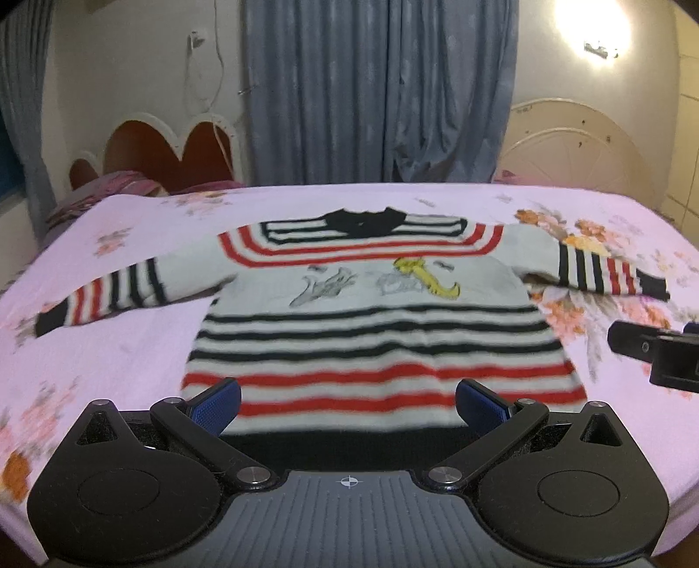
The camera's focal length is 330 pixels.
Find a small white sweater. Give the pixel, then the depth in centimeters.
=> 367,332, 37.5 cm
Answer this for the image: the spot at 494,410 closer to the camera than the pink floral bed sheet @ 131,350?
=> yes
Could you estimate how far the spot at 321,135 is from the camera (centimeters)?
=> 168.4 cm
